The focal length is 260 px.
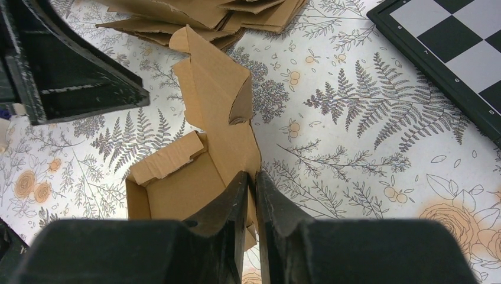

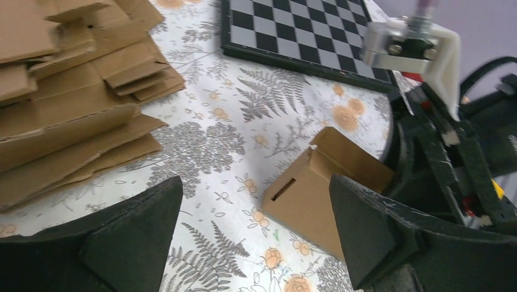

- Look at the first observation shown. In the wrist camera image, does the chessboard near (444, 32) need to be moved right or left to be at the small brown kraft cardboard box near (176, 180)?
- Left.
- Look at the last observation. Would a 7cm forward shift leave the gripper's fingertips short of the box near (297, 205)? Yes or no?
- No.
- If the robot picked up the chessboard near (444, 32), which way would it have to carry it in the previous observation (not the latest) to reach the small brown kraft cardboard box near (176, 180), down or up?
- Down.
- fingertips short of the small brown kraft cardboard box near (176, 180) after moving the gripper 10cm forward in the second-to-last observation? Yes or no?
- No.
